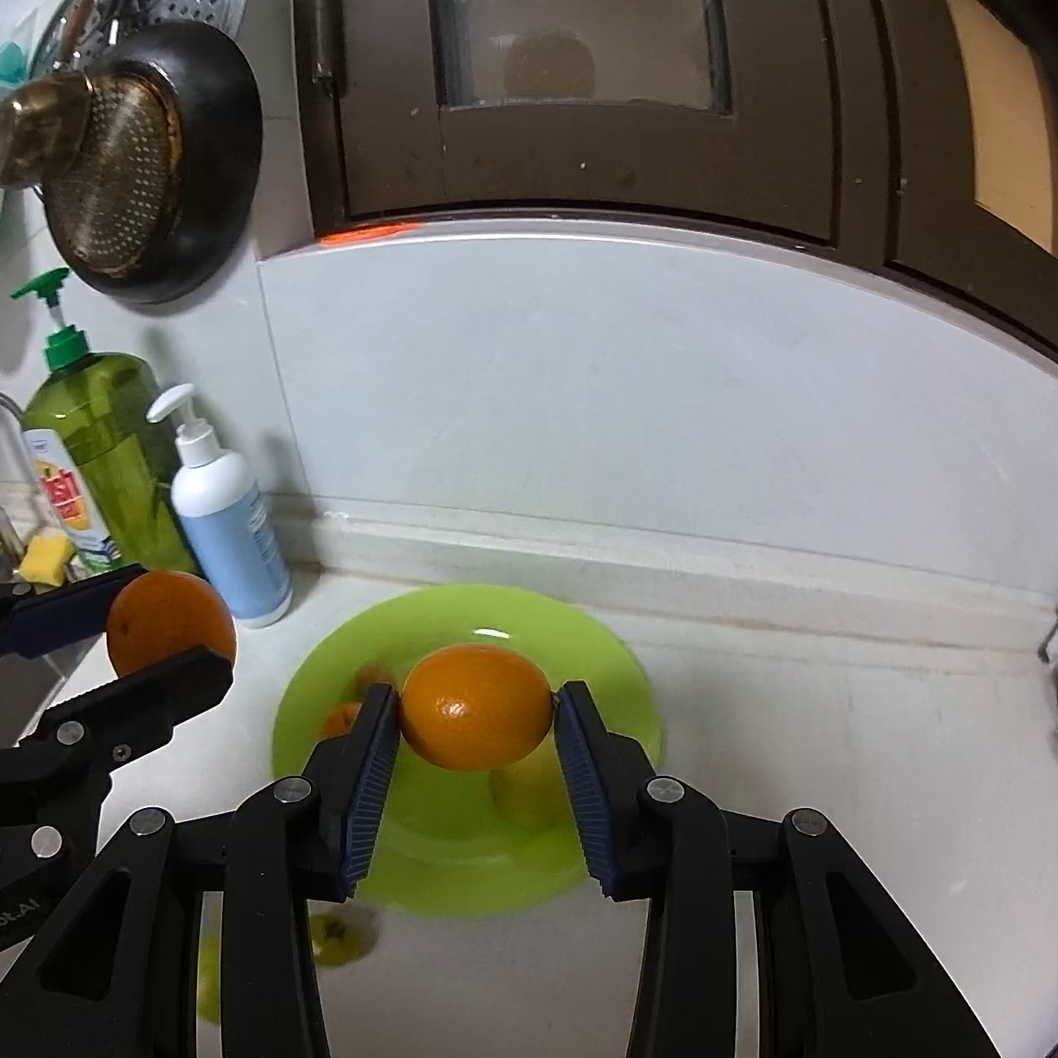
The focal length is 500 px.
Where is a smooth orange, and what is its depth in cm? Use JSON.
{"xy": [476, 703], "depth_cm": 10.9}
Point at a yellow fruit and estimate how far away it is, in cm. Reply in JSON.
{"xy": [531, 795], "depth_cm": 21.1}
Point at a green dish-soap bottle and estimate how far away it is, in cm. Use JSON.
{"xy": [105, 465], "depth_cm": 25.5}
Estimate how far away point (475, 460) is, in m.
0.326
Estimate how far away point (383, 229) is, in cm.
27.1
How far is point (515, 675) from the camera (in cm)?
11.3
